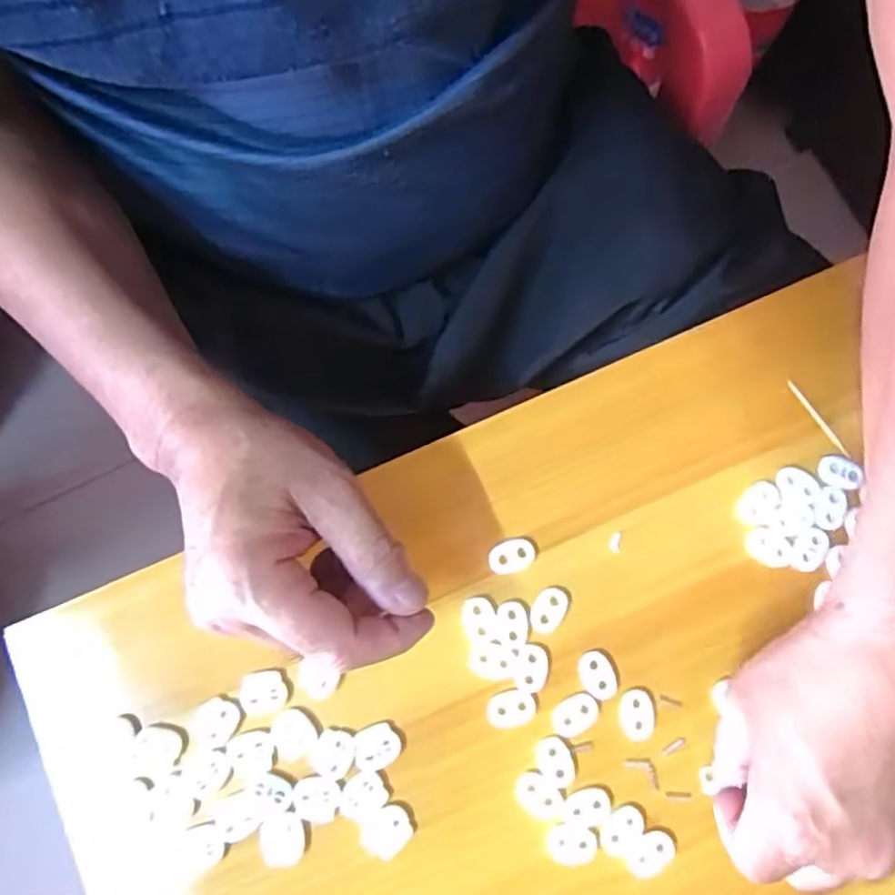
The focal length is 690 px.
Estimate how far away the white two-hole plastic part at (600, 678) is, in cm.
33.9
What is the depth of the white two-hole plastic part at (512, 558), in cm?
34.9
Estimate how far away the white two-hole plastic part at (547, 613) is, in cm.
34.4
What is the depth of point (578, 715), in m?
0.333
